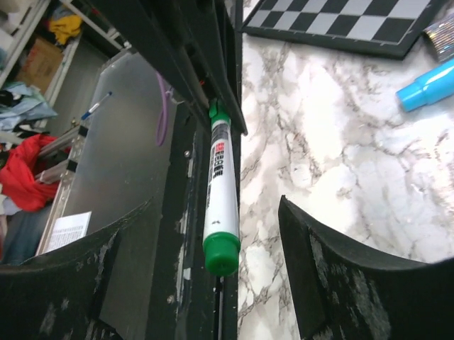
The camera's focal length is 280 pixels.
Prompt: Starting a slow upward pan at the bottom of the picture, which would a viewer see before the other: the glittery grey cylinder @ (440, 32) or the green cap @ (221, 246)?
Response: the green cap

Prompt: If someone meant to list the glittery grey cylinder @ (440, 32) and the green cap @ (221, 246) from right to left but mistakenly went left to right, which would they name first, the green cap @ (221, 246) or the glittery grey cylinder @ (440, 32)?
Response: the green cap

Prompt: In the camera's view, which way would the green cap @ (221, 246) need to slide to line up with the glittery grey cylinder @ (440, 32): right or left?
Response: right

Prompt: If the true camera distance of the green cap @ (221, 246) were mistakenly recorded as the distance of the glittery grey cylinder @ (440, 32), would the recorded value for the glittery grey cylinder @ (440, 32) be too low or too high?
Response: too low

